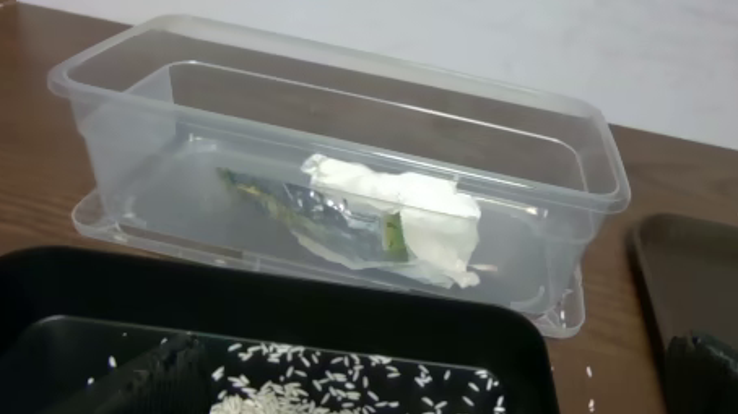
Operator: Is 20 inches more than the distance from the fingertips to the black tray seen at [59, 309]?
Robot: Yes
